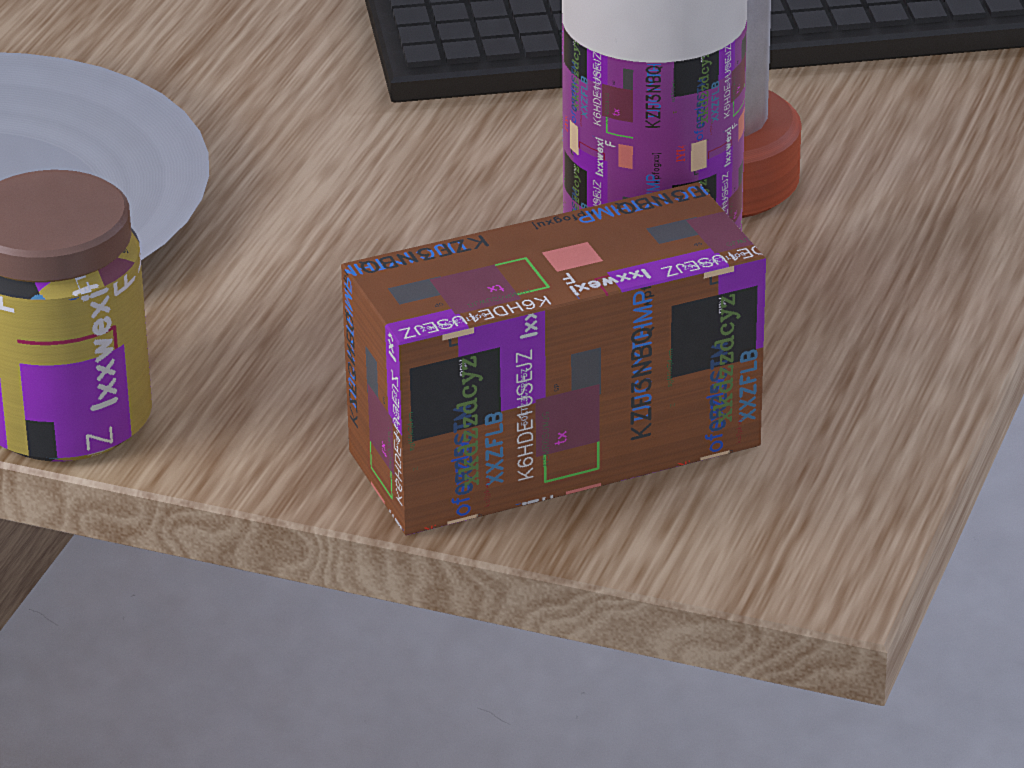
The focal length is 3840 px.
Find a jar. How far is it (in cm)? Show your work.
Location: (70, 317)
Edge pixels: (75, 459), (76, 171)
Size in the image = sqrt((76 - 75)**2 + (459 - 171)**2) = 288 px
True size ~ 11.8 cm
Distance = focal length * true size / size in the image = 3840 * 11.8 / 288 = 157.3 cm
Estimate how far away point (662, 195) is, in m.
1.574
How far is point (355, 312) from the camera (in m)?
1.531
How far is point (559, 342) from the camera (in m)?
1.516
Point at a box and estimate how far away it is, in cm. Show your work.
Location: (553, 356)
Edge pixels: (347, 405), (764, 310)
Size in the image = sqrt((764 - 347)**2 + (405 - 310)**2) = 428 px
True size ~ 17.4 cm
Distance = focal length * true size / size in the image = 3840 * 17.4 / 428 = 156.1 cm
